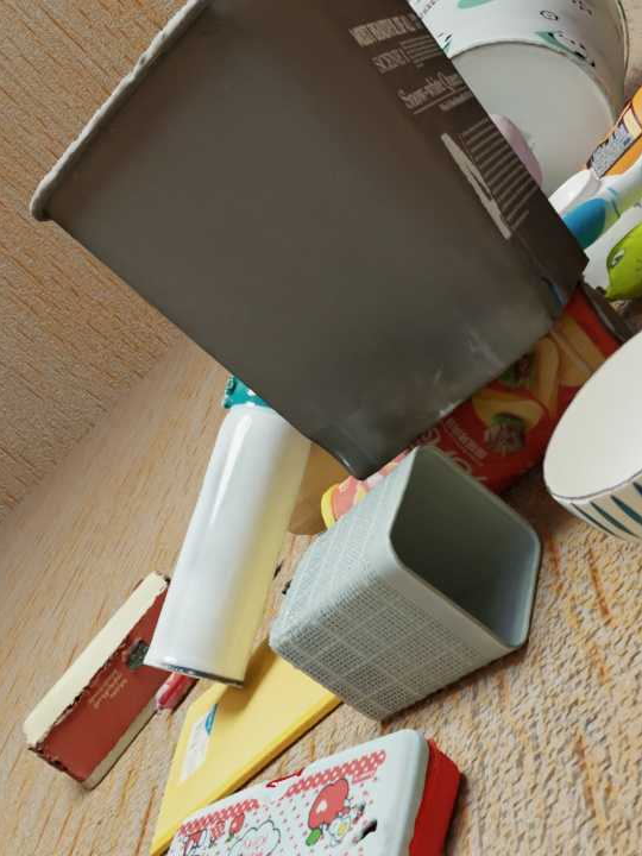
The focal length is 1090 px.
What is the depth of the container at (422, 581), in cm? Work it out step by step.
Edge pixels: (324, 688), (515, 510)
True span across the line of sight ≈ 13.6 cm
Apparent span = √((515 - 324)² + (688 - 510)²) = 261 px
Depth = focal length × true span / apparent span = 1090 × 13.6 / 261 = 56.8 cm
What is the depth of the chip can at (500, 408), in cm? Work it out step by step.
Edge pixels: (326, 526), (607, 300)
True span across the line of sight ≈ 21.6 cm
Apparent span = √((607 - 326)² + (526 - 300)²) = 361 px
Depth = focal length × true span / apparent span = 1090 × 21.6 / 361 = 65.2 cm
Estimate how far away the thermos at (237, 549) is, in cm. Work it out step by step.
Edge pixels: (269, 405), (188, 676)
True span across the line of sight ≈ 19.5 cm
Apparent span = √((269 - 188)² + (676 - 405)²) = 283 px
Depth = focal length × true span / apparent span = 1090 × 19.5 / 283 = 75.1 cm
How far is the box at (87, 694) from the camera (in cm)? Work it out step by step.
Edge pixels: (168, 581), (27, 748)
True span across the line of sight ≈ 17.9 cm
Apparent span = √((168 - 27)² + (748 - 581)²) = 219 px
Depth = focal length × true span / apparent span = 1090 × 17.9 / 219 = 89.1 cm
